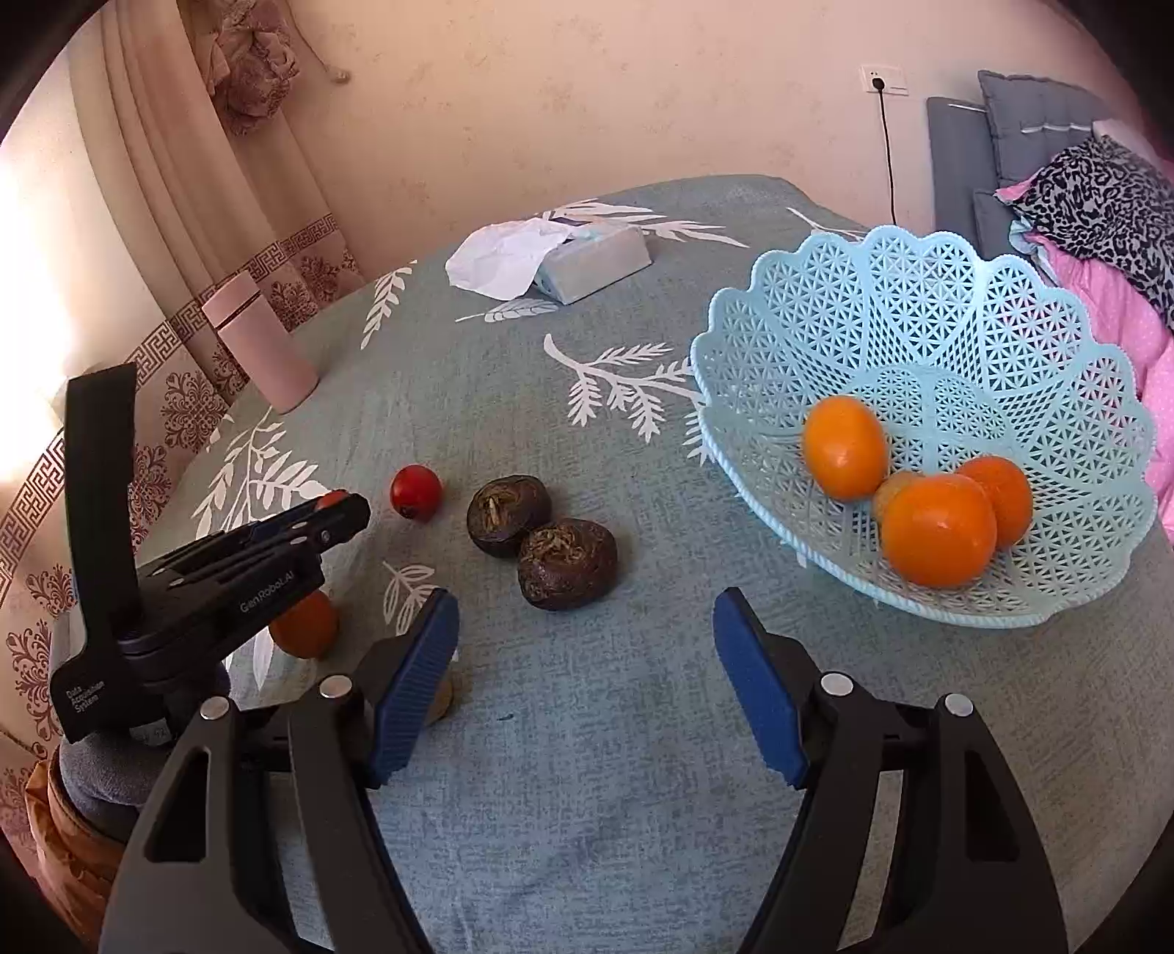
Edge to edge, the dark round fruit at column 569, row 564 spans four centimetres.
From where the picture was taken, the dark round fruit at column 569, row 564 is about seventeen centimetres away.
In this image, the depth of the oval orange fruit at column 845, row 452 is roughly fourteen centimetres.
